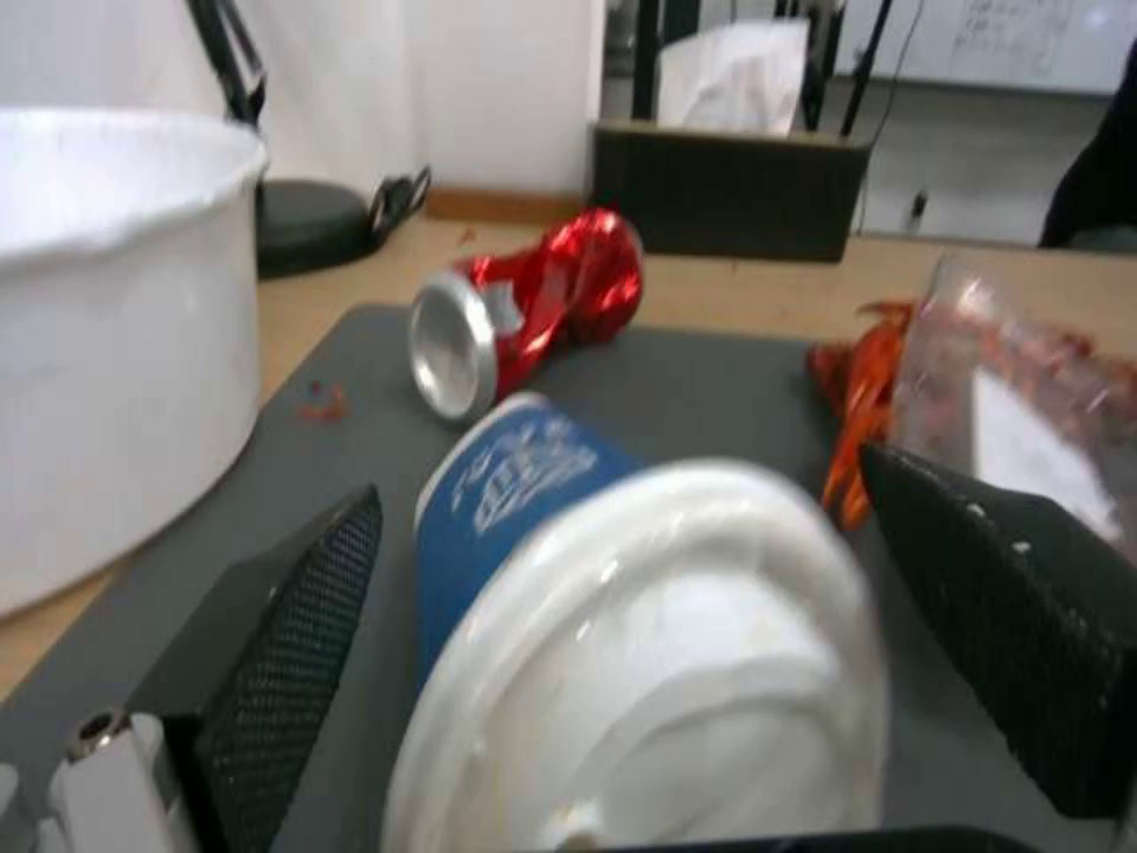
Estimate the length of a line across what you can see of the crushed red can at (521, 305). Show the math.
Physical size ~ 14.6 cm
Edges: (413, 370), (637, 238)
Size in the image = sqrt((637 - 413)**2 + (370 - 238)**2) = 260 px
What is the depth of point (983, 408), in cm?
23.0
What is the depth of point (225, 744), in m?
0.070
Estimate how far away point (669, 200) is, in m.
0.491
